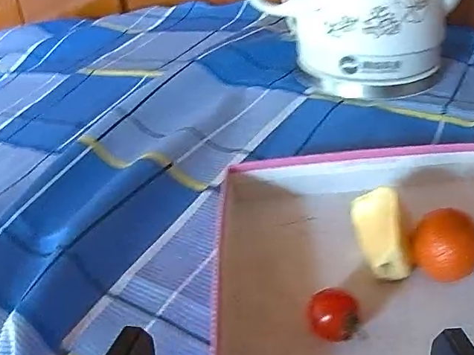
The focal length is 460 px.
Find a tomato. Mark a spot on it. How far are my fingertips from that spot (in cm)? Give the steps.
Where the fingertips would meet: pixel (290, 329), depth ≈ 13.1 cm
Tomato: pixel (334, 315), depth ≈ 20.7 cm
Ahead = object depth - fingertip depth = 20.7 - 13.1 = 7.6 cm
Right of the fingertips ≈ 2.0 cm
Down from the fingertips ≈ 1.3 cm
Distance = sqrt(ahead^2 + right^2 + down^2) = sqrt(7.6^2 + 2.0^2 + 1.3^2) = 8.0 cm
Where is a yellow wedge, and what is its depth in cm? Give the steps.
Pixel: (381, 231)
Edges: (371, 190), (390, 281)
Size in pixels = sqrt((390 - 371)^2 + (281 - 190)^2) = 93 px
Real size ≈ 5.1 cm
Distance from the camera = focal length * real size / size in pixels = 460 * 5.1 / 93 = 25.2 cm
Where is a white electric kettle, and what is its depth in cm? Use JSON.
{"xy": [370, 12], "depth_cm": 36.6}
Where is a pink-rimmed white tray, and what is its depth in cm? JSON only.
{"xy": [221, 287], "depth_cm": 21.9}
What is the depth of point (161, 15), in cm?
68.3
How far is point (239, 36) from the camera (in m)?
0.54
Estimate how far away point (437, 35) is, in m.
0.40
